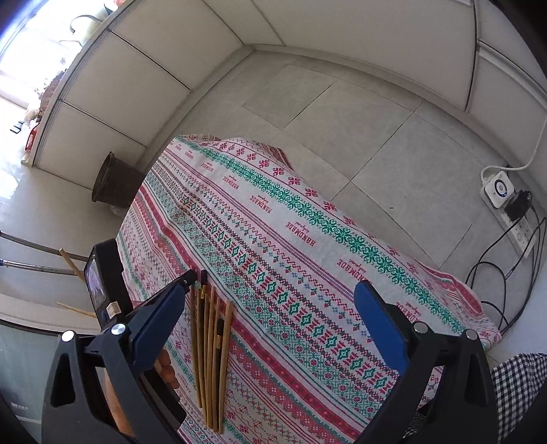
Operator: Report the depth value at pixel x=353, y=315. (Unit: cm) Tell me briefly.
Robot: From the lens, pixel x=353, y=315 is about 17.7 centimeters away.
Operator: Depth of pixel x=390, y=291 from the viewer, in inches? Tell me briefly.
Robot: Measured from the camera, pixel x=390, y=291 is 6.5 inches away.
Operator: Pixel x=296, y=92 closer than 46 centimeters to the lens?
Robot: no
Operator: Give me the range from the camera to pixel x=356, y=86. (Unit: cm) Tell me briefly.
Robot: Pixel x=356, y=86 appears at a camera distance of 53.5 centimeters.
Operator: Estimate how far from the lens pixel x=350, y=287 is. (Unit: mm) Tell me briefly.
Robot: Relative to the camera, pixel x=350, y=287 sits at a depth of 185 millimeters.
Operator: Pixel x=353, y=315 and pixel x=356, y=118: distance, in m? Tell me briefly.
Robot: Straight-line distance, pixel x=353, y=315 to pixel x=356, y=118: 0.545 meters.
